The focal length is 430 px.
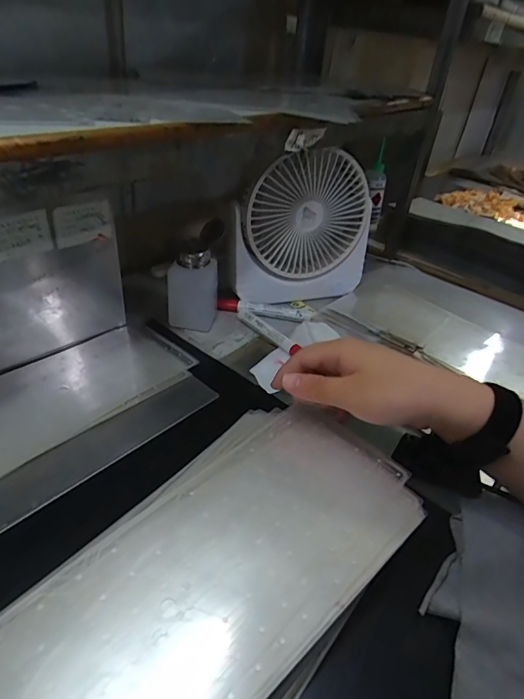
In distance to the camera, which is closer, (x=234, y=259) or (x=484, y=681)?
(x=484, y=681)

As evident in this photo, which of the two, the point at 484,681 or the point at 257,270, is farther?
the point at 257,270

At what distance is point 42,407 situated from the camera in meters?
0.406

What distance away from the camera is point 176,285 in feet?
1.706

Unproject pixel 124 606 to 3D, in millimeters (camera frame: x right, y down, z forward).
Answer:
(-77, 145, 244)

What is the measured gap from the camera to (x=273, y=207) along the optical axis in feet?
1.747

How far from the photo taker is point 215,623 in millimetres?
243

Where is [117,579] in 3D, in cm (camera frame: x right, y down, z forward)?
(-8.5, 13.5, 25.5)

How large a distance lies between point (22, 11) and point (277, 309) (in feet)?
1.368

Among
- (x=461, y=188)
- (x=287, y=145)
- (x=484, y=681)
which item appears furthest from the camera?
(x=461, y=188)

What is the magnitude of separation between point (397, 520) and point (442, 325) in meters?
0.358

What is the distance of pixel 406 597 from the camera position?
0.299 meters

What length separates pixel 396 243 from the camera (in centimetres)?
82.9

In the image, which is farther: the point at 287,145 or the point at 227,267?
the point at 227,267

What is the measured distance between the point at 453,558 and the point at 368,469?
0.279ft

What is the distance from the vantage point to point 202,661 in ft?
0.747

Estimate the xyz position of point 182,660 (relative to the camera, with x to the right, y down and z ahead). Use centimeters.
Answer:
(-4.1, 16.3, 22.7)

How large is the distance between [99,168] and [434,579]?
1.190 feet

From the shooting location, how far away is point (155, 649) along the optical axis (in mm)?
230

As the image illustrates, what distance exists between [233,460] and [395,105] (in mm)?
460

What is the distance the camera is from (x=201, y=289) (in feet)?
1.718

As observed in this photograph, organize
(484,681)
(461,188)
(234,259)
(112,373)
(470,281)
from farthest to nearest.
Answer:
(461,188), (470,281), (234,259), (112,373), (484,681)

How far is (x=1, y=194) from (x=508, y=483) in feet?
1.289
